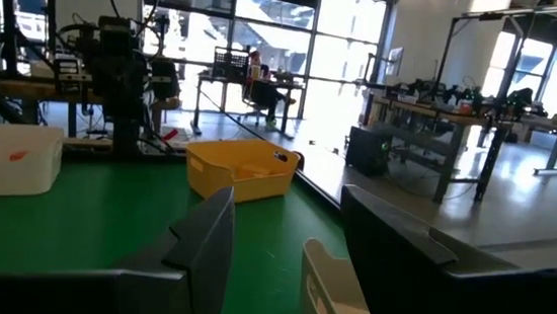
Question: Depth reading at pixel x=381, y=170 in feet? Leave out the unit.
Answer: 12.0

Question: Does pixel x=23, y=227 or pixel x=380, y=221 sit farther from the camera?
Answer: pixel x=23, y=227

Question: Given pixel x=395, y=167 and pixel x=425, y=75, return the one closer to the camera.
Answer: pixel x=395, y=167

Question: i need the depth for pixel x=549, y=24
Report lengths in feet. Leave out the unit.
Answer: 15.3

Question: i need the depth for pixel x=102, y=230
Report lengths in feet. Leave out the unit.
Answer: 1.4

